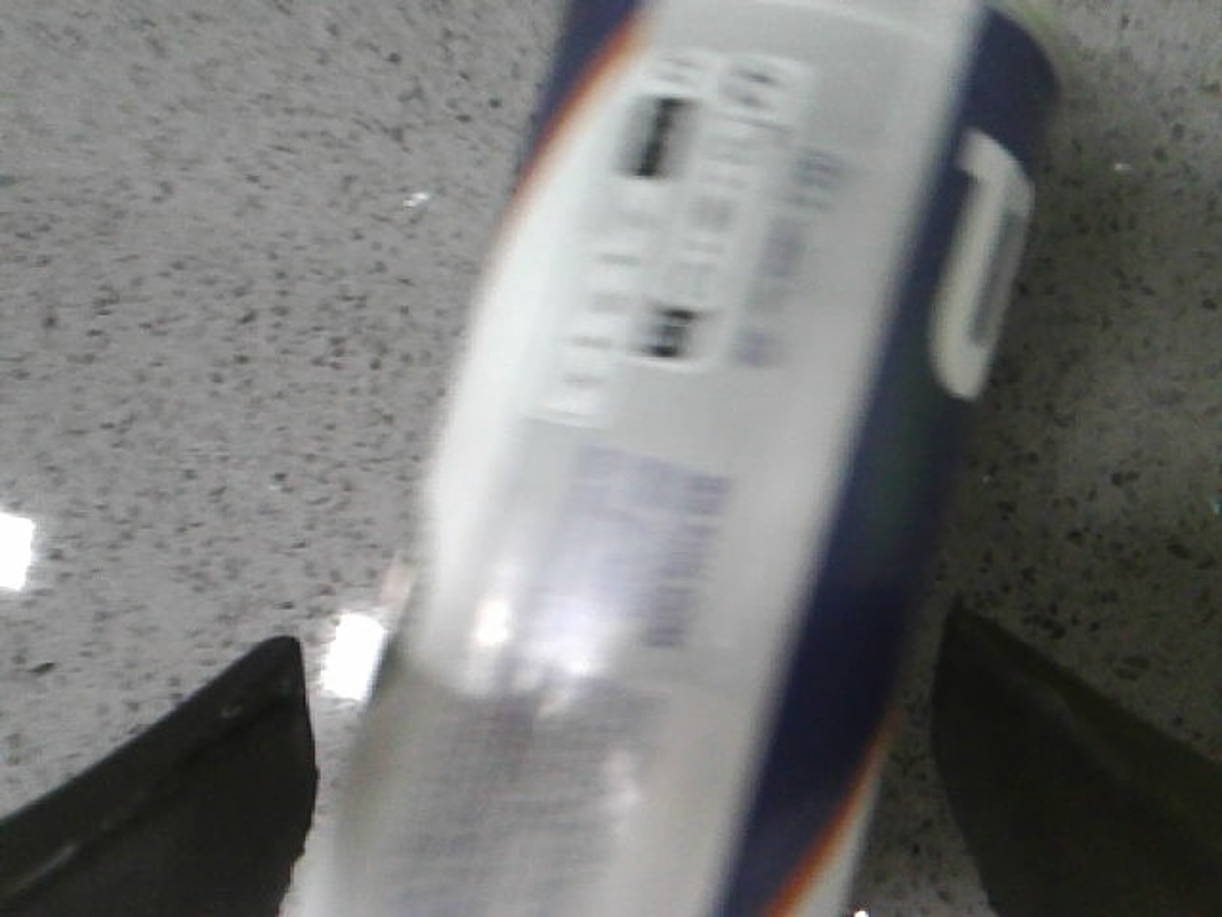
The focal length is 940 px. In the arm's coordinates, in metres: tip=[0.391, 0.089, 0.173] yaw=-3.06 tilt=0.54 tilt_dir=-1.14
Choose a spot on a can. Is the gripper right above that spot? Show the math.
Can: at (745, 291)
Where the gripper would land: (629, 694)
Error right in the picture ≈ 0.017 m
Error up in the picture ≈ 0.046 m
Picture right, in the arm's axes = (cos(yaw), sin(yaw)) = (cos(-3.06), sin(-3.06)) = (-0.997, -0.082)
Picture up, in the arm's axes = (-sin(yaw), cos(yaw)) = (0.082, -0.997)
Move = error right × picture right + error up × picture up = 0.017 × (-0.997, -0.082) + 0.046 × (0.082, -0.997) = (-0.013, -0.047) m
New position = tip + move = (0.391, 0.089) + (-0.013, -0.047) = (0.378, 0.042) m
Distance to move = √((-0.013)² + (-0.047)²) = 0.049 m
Lined up (within 0.02 m)? 0.049 ≥ 0.02, so no
